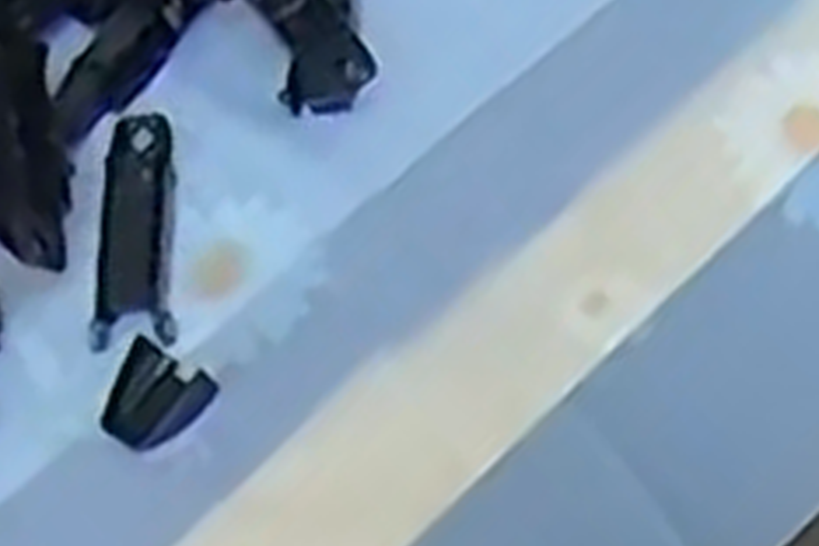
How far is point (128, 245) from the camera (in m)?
0.466
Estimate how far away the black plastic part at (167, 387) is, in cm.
43.9
